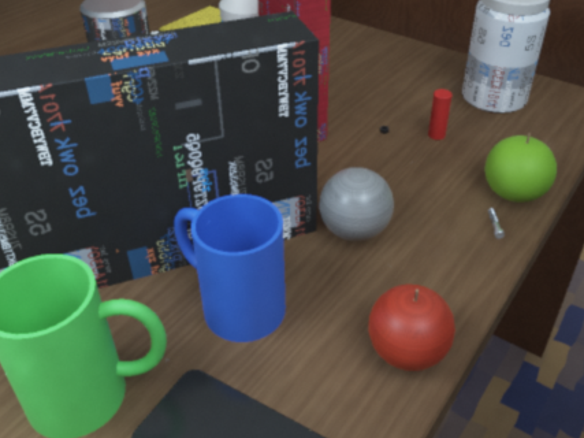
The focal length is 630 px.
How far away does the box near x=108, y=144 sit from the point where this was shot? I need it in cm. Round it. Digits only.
46
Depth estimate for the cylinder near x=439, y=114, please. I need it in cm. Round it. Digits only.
68
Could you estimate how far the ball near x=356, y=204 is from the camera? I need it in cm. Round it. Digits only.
54
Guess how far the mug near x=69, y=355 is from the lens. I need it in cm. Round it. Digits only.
39
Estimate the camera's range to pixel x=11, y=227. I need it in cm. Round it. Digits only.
47
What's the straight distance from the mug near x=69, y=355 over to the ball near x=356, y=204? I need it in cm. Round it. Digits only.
26
